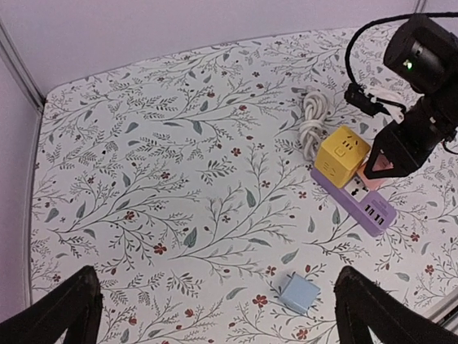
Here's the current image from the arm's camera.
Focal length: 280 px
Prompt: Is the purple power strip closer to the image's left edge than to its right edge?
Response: no

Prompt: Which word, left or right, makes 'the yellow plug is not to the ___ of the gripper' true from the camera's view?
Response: left

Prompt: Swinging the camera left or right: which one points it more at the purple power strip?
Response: right

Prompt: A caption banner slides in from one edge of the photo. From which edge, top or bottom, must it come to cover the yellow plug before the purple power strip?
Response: top

